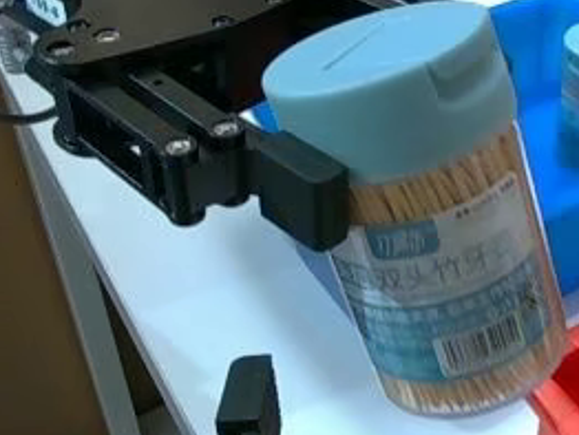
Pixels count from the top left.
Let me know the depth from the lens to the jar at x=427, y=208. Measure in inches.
6.5 inches
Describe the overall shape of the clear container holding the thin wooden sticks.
Roughly cylindrical
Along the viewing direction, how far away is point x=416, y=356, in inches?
7.2 inches
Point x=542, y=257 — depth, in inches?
7.2 inches
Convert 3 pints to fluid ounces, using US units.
48 US fluid ounces
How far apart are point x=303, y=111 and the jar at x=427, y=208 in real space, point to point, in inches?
1.2 inches
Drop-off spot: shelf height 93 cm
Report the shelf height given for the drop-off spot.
The drop-off spot's shelf height is 93 cm.
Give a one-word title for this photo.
Toothpicks
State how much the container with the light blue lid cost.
The photo doesn't show what it cost, so I can't tell.
